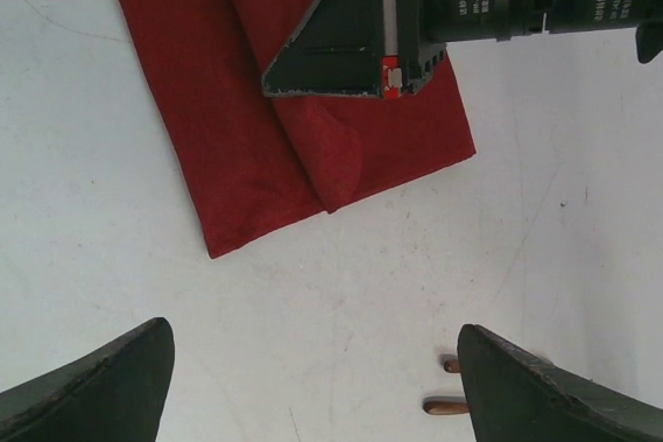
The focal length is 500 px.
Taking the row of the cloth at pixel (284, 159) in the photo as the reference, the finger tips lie below it.
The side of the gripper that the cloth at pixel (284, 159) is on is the left.
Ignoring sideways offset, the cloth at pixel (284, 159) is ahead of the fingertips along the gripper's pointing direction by 8 inches.
